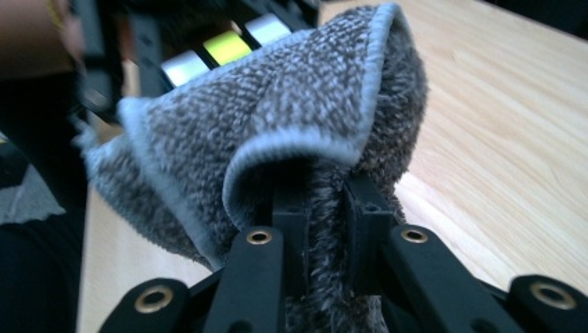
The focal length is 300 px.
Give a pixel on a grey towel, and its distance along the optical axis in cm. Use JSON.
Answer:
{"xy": [278, 131], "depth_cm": 7.4}

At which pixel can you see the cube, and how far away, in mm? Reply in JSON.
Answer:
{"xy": [222, 45], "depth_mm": 138}

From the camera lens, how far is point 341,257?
0.082 m

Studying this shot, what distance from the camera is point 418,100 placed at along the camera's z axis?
0.091 m

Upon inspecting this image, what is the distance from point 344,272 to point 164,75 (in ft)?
0.339

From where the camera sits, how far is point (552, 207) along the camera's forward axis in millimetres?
220

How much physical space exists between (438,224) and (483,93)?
190 millimetres

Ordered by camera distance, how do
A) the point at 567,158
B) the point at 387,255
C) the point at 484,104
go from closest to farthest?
the point at 387,255 < the point at 567,158 < the point at 484,104

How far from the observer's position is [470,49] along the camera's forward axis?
1.281 feet

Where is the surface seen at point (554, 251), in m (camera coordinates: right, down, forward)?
(0.172, 0.056, 0.197)

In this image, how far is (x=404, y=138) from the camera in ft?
0.310

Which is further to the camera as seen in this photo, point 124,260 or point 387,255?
point 124,260

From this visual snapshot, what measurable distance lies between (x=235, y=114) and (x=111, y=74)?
0.062 metres

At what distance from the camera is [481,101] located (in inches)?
12.29

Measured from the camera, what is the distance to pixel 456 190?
9.21 inches

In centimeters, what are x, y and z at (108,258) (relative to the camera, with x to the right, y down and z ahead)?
(-12.4, 6.2, 20.2)

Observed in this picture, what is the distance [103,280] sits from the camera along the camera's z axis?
0.191 m

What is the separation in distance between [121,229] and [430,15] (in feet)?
1.666

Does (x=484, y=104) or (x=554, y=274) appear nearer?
(x=554, y=274)
